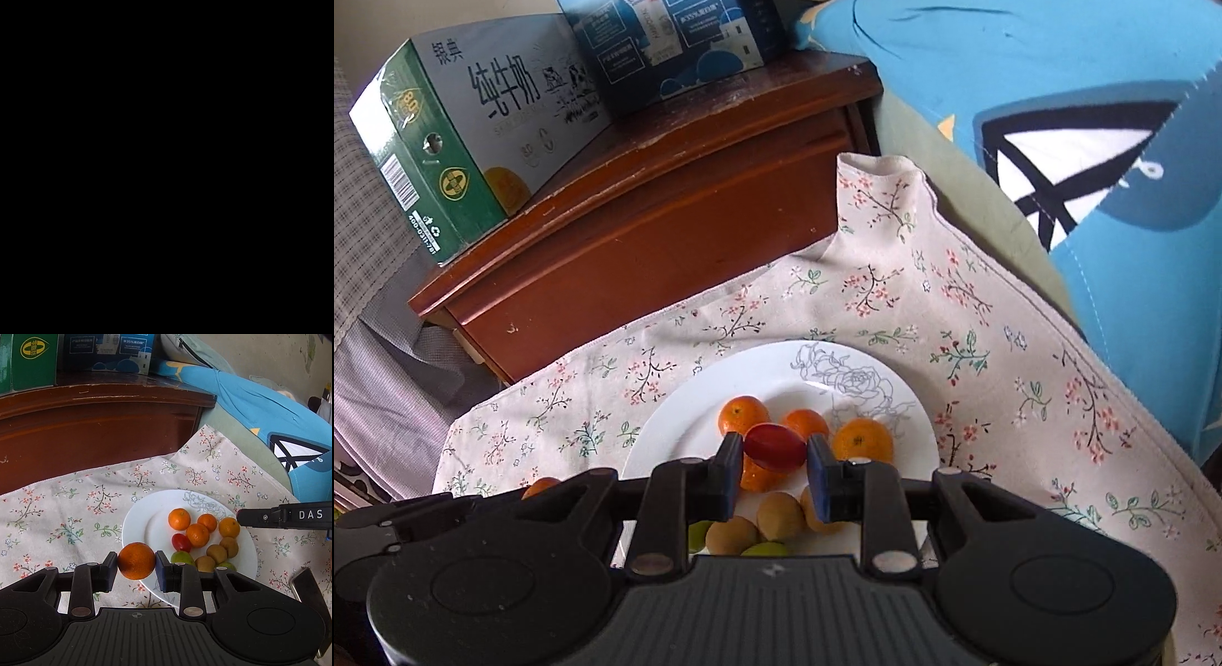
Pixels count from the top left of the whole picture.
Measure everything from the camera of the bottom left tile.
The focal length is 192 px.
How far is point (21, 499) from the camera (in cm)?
26.6
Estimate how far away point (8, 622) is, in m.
0.046
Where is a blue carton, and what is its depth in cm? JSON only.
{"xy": [106, 350], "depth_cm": 35.7}
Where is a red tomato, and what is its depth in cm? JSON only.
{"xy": [181, 542], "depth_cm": 23.8}
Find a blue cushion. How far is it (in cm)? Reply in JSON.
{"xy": [265, 417], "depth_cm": 25.0}
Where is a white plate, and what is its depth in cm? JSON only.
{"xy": [137, 517], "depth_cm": 26.9}
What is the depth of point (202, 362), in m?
0.338
